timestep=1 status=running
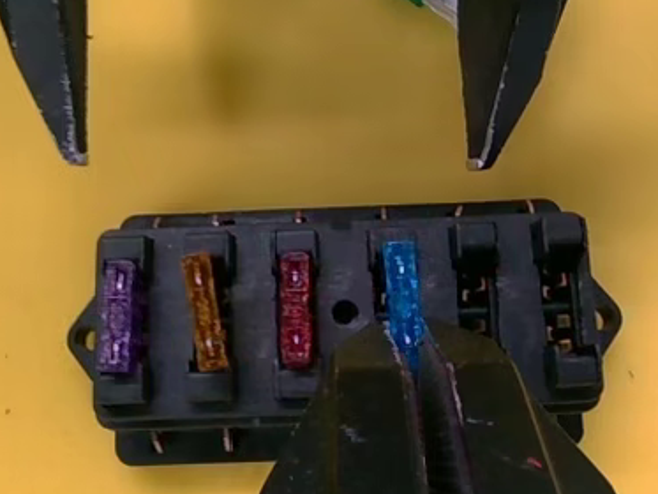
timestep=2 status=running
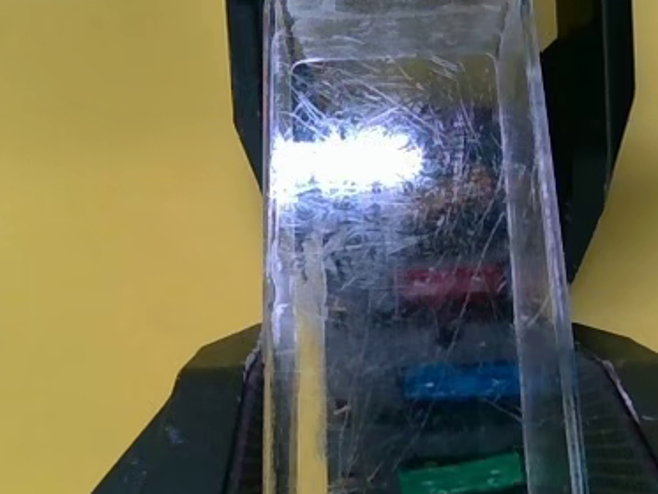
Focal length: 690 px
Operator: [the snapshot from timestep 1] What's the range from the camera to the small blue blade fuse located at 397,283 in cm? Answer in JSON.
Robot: {"value_cm": 10.8}
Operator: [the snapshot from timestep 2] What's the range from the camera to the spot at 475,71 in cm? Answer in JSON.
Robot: {"value_cm": 10.4}
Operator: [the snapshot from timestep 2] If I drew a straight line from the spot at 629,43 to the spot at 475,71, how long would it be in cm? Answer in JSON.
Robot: {"value_cm": 4.3}
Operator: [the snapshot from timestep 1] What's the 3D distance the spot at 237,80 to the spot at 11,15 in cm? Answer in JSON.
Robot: {"value_cm": 6.0}
